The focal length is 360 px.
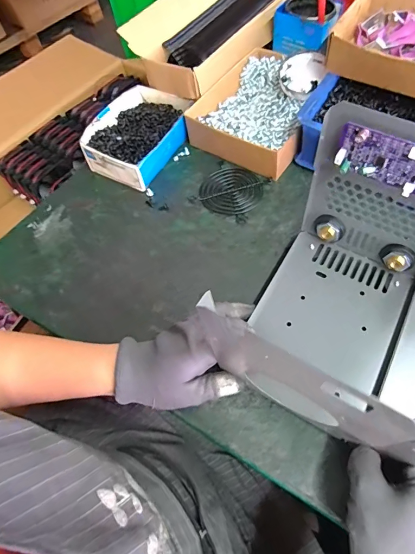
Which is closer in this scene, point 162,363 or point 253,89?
point 162,363

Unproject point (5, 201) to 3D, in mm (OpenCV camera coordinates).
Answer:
(-435, -170, 843)

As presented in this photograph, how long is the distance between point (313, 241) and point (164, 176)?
249 mm

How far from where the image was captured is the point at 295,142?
502mm

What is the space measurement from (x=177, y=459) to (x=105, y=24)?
2611 millimetres

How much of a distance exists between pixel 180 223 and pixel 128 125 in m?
0.206

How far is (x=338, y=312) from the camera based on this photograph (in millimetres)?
403

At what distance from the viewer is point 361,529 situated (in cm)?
26.1

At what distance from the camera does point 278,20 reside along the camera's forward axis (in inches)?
22.69

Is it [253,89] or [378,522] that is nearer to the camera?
[378,522]

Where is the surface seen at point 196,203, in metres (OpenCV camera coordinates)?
(-0.013, -0.107, 0.516)

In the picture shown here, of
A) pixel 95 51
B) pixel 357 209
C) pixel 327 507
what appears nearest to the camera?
pixel 327 507

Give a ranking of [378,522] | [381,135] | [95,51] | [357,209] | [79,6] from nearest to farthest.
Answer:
[378,522], [381,135], [357,209], [95,51], [79,6]

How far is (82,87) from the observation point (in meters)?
0.879

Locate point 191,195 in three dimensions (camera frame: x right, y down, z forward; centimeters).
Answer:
(-2.0, -12.0, 52.4)

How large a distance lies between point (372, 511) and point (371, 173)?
0.274 meters

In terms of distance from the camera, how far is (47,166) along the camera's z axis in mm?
776

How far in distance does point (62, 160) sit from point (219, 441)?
2.162 ft

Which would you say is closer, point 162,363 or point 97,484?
point 97,484

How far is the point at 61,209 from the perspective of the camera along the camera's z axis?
534 millimetres

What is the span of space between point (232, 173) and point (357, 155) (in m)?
0.244

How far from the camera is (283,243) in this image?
46.6 cm

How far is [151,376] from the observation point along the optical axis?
1.136 feet
